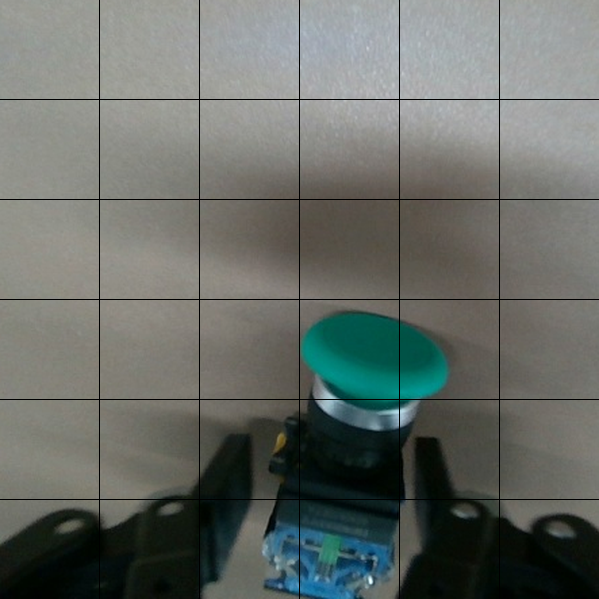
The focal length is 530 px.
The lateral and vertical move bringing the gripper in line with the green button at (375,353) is one centimetre right and four centimetres up.
